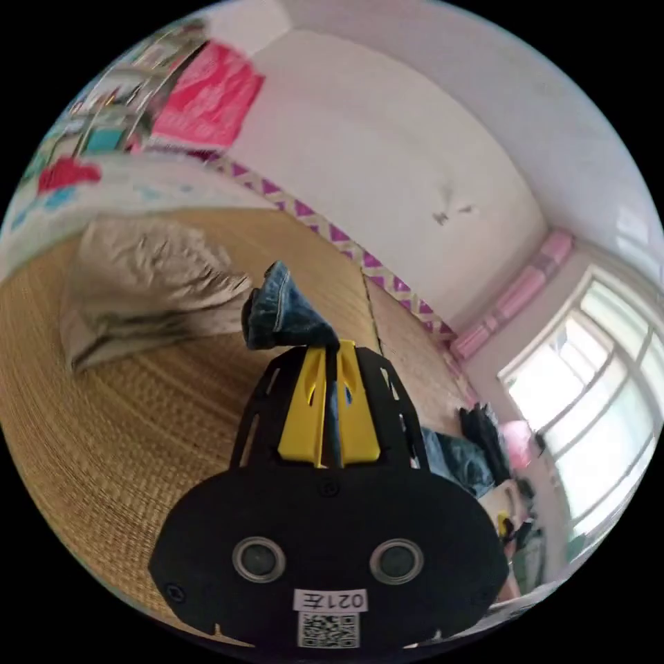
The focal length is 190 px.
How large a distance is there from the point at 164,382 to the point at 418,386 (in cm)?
110.6

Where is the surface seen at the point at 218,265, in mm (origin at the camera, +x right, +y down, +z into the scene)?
(-373, -235, 544)

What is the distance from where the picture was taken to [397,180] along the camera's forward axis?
1.905m

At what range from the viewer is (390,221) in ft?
7.242

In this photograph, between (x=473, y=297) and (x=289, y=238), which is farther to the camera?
(x=473, y=297)

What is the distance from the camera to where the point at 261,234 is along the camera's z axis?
44.06 inches

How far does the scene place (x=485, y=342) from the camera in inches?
98.70

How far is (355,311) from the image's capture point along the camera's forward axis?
1.183m

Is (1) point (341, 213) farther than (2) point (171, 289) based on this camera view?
Yes

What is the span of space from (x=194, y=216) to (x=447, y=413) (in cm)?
184.5

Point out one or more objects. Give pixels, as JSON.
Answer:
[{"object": "jeans", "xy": [288, 319]}, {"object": "window", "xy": [608, 386]}]

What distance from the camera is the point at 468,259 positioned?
7.663ft

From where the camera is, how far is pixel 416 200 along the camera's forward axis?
2014 mm

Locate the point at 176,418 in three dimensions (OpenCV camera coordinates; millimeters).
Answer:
(-278, 142, 259)

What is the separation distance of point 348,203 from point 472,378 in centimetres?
297.6

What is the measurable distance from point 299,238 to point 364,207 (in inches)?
46.05

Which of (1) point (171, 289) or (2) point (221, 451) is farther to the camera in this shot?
(1) point (171, 289)

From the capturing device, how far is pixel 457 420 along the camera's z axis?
1087mm
